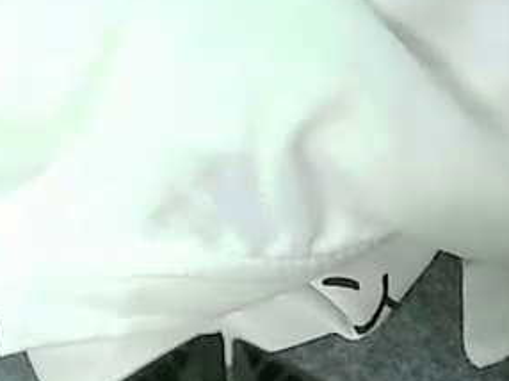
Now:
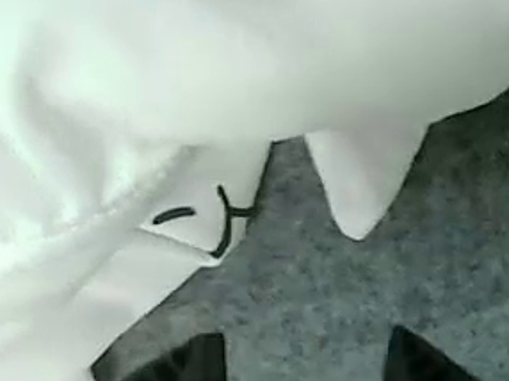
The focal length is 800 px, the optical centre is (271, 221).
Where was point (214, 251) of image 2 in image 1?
[359, 327]
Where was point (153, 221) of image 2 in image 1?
[323, 281]
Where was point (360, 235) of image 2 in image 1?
[481, 364]
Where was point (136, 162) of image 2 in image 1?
[352, 230]
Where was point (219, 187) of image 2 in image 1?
[385, 275]
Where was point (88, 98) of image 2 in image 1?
[343, 165]
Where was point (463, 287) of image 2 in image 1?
out of view
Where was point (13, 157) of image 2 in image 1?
[255, 185]
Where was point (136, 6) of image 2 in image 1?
[417, 111]
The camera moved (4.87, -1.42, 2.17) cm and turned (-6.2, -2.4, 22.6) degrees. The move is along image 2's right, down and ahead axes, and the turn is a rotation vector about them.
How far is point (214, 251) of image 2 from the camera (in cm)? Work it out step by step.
In image 1: (359, 327)
Lens distortion: small
Without the rotation = (359, 327) rotated by (6.2, 2.4, -22.6) degrees = (409, 194)
Disparity in x = 409 - 214 = 195 px
Pixels from centre = 409 - 271 = 138 px
Depth = (focal length · move right - pixels from centre · move ahead) / disparity = (800 · 4.87 - 138 · 2.17) / 195 = (3896 - 299.46) / 195 = 3596.54 / 195 = 18.4 cm
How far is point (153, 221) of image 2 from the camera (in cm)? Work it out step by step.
In image 1: (323, 281)
Lens distortion: small
Without the rotation = (323, 281) rotated by (6.2, 2.4, -22.6) degrees = (358, 165)
Disparity in x = 358 - 153 = 205 px
Pixels from centre = 358 - 271 = 87 px
Depth = (focal length · move right - pixels from centre · move ahead) / disparity = (800 · 4.87 - 87 · 2.17) / 205 = (3896 - 188.79) / 205 = 3707.21 / 205 = 18.1 cm
